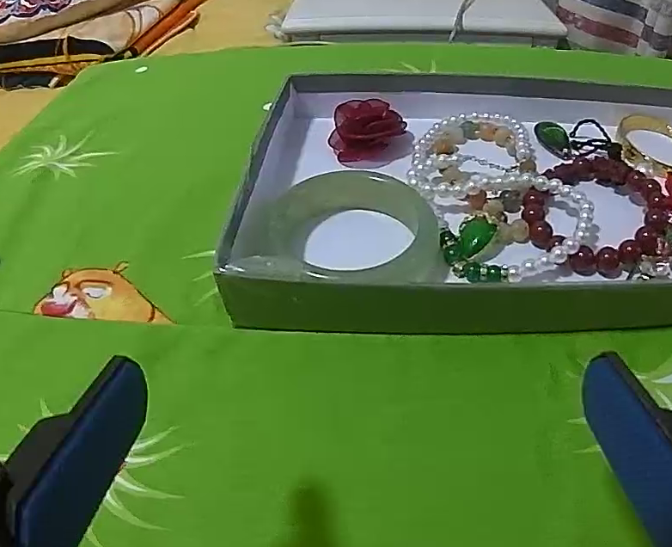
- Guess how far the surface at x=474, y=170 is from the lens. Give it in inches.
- roughly 10.9 inches
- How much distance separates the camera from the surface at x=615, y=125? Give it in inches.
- roughly 11.8 inches
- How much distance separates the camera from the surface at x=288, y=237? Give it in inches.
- roughly 9.4 inches
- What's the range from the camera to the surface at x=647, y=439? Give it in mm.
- roughly 83 millimeters
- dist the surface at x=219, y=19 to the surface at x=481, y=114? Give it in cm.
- roughly 80.5 centimeters
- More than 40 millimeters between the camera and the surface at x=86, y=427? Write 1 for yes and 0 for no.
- 1
